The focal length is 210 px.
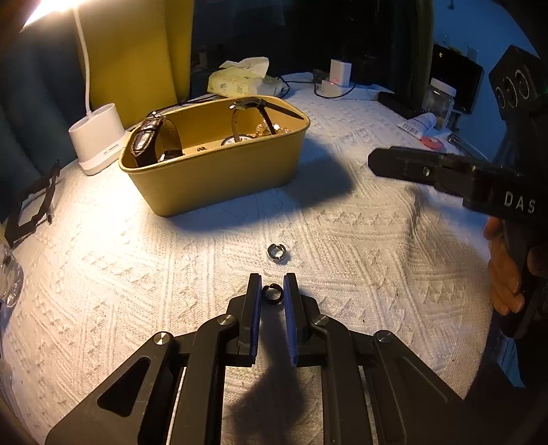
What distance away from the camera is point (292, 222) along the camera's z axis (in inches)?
6.40

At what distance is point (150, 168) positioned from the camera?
122 millimetres

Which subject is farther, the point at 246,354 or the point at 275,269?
the point at 275,269

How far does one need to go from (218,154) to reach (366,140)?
215 millimetres

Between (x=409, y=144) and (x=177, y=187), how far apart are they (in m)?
0.321

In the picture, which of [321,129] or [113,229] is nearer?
[113,229]

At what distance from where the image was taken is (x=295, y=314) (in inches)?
3.27

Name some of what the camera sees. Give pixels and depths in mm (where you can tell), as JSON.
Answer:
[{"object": "silver ring", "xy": [276, 253]}, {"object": "open hoop ring", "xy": [273, 293]}, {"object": "white knit cloth", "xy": [343, 240], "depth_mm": 152}, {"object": "yellow box", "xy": [212, 178], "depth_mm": 150}]

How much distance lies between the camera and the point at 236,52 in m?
0.480

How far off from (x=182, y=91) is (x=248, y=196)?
36.0 cm

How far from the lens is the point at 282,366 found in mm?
97

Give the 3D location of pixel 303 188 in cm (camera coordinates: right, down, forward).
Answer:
(2.9, -3.2, 18.8)

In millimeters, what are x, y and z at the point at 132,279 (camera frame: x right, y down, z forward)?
(-102, 41, 126)

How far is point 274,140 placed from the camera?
0.143 m

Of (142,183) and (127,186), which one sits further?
(127,186)

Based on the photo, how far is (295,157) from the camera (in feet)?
0.568

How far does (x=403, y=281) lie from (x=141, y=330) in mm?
183

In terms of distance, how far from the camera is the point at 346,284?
12.9 cm
